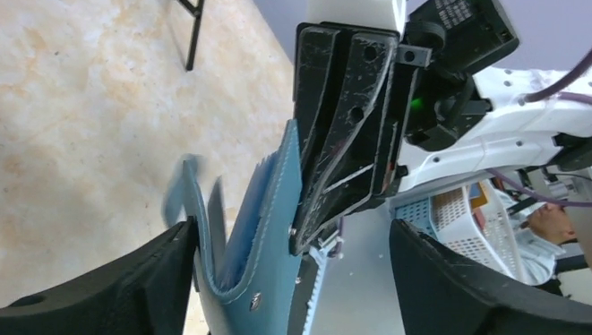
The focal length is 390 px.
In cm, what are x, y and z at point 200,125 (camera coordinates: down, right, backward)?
(-4.7, -10.9, -44.2)

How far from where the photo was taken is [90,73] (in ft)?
1.123

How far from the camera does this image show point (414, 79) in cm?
23.0

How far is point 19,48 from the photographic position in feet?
0.970

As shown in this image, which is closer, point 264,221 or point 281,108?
point 264,221

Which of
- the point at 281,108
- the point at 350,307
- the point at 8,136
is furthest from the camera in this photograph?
the point at 281,108

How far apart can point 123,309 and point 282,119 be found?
21.34 inches

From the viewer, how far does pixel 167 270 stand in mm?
109

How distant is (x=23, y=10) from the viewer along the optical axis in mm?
310

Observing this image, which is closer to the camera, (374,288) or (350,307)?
(350,307)

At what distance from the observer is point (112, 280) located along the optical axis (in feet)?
0.281

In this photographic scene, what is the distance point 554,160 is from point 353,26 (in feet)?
1.241

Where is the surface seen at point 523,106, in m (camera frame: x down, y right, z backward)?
(-0.058, 0.216, -0.368)

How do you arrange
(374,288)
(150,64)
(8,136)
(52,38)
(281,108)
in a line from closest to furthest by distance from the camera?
(8,136) < (52,38) < (150,64) < (281,108) < (374,288)

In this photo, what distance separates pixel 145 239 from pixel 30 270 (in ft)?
0.303

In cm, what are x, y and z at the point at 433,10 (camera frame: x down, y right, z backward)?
(-10.8, 9.4, -26.7)

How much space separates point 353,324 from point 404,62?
45.2cm

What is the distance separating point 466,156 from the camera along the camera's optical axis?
1.504ft

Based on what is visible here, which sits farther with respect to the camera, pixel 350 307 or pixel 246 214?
pixel 350 307

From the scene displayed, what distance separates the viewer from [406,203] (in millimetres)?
876

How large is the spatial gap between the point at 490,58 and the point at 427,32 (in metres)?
0.051

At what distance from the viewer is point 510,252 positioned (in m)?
0.922

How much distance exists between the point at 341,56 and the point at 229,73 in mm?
339
